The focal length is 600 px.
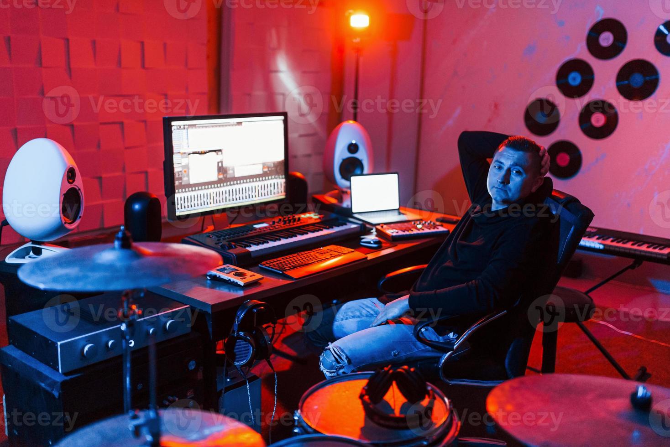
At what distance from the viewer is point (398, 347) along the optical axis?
2.21 metres

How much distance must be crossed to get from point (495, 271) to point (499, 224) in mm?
198

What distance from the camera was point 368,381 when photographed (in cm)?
159

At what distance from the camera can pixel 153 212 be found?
2.51 m

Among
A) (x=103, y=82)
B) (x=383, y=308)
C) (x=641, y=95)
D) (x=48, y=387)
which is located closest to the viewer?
(x=48, y=387)

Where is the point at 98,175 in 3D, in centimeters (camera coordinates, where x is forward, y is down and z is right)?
(322, -26, -126)

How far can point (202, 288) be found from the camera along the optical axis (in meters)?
2.29

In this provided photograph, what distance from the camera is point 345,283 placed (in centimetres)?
306

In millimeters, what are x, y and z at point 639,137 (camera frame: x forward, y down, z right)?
(4191, -599, 2119)

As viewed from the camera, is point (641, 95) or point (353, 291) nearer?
point (353, 291)

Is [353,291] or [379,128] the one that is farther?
[379,128]

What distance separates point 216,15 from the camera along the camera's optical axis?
12.2ft

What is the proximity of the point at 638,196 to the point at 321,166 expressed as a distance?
228cm

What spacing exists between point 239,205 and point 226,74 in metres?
1.26

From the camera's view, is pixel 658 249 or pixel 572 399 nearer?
pixel 572 399

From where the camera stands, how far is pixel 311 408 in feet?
5.32

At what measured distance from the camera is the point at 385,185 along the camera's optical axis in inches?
133

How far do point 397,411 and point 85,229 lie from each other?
7.38 ft

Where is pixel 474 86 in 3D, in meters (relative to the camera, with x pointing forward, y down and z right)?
(4.81, -1.10, 1.12)

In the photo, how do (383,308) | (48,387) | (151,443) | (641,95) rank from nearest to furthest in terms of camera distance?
(151,443) → (48,387) → (383,308) → (641,95)

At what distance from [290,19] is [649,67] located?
2.46m

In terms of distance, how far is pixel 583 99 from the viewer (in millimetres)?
4371

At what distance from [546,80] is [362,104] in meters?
1.38
